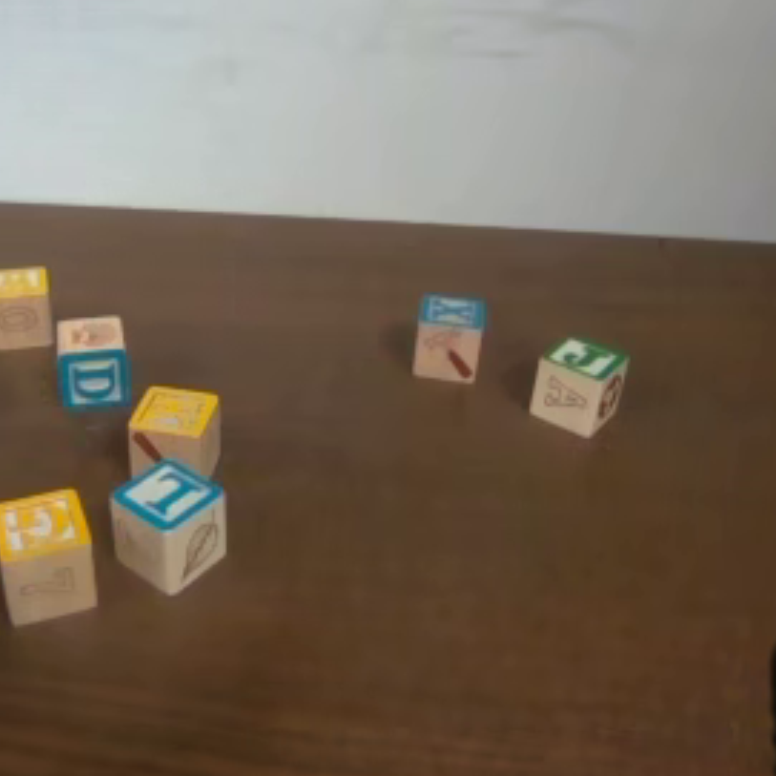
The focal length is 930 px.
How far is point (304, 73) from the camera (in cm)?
58.8
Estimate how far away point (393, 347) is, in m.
0.49
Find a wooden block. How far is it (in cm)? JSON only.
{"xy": [170, 502], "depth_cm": 33.3}
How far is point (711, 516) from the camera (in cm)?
37.9
